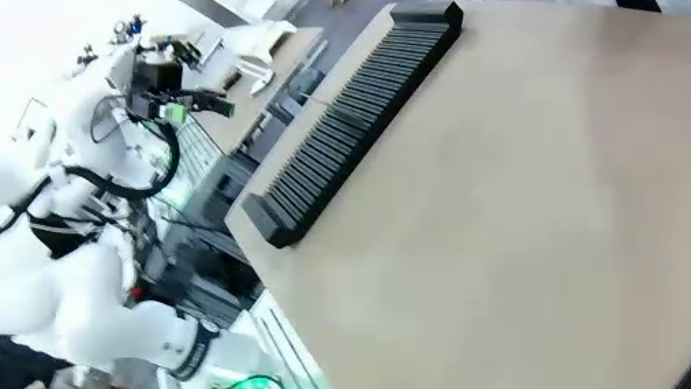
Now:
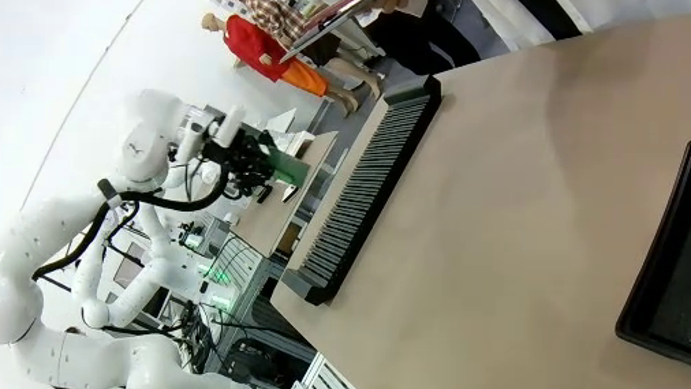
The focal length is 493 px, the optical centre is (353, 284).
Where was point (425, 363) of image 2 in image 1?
[405, 364]
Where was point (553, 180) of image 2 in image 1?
[597, 184]
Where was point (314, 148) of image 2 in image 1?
[294, 42]
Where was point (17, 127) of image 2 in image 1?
out of view
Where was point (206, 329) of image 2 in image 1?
[153, 224]
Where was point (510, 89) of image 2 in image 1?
[551, 45]
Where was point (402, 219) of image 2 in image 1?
[394, 167]
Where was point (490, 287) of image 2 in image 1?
[499, 295]
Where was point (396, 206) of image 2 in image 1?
[388, 149]
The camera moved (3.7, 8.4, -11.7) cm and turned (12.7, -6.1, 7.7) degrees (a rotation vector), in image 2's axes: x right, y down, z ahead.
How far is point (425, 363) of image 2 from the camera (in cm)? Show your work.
In image 1: (405, 364)
Lens distortion: small
Without the rotation = (405, 364) rotated by (-12.7, 6.1, -7.7) degrees = (483, 473)
Disparity in y = 473 - 363 = 110 px
Pixels from centre = 473 - 284 = 189 px
Depth = (focal length × move down - pixels from centre × move ahead) / disparity = (493 × 8.4 - 189 × (-11.7)) / 110 = (4141.2 - (-2211.3)) / 110 = 6352.5 / 110 = 57.8 cm
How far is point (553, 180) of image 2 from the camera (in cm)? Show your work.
In image 1: (597, 184)
Lens distortion: too large to triangulate
Depth ≈ 52.8 cm
